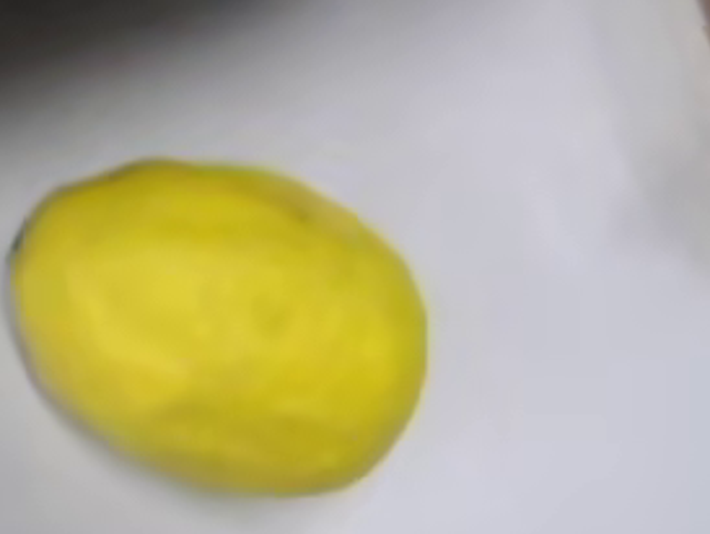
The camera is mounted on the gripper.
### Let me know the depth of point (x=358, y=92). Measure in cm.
roughly 30.6 cm

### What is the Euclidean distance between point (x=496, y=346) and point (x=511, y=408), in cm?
roughly 1.6 cm

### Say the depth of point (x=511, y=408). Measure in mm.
roughly 307 mm

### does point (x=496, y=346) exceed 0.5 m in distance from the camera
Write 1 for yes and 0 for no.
0

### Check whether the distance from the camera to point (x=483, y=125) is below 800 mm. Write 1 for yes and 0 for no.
1

